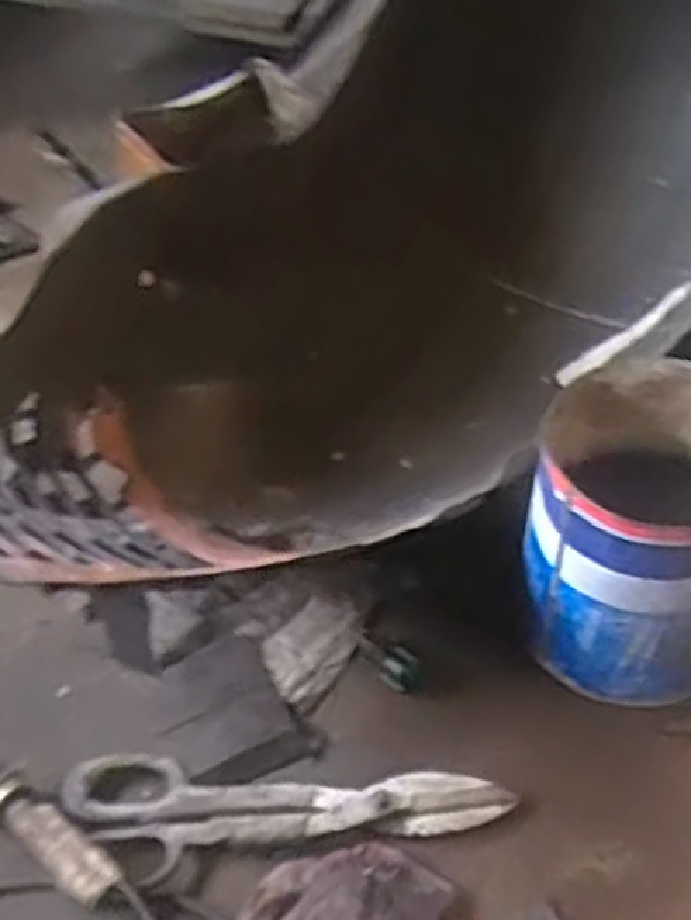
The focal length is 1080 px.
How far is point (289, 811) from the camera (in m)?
0.691
